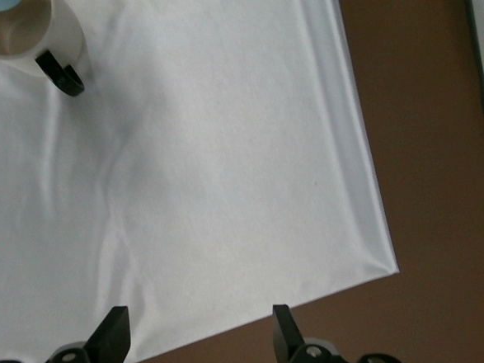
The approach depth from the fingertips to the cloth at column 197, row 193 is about 0.236m.
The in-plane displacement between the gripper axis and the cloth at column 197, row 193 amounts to 0.017m to the left and 0.040m up.
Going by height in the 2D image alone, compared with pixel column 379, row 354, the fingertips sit higher.
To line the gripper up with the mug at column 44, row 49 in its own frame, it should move 0.146m to the left and 0.178m up.
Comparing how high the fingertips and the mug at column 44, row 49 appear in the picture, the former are lower.
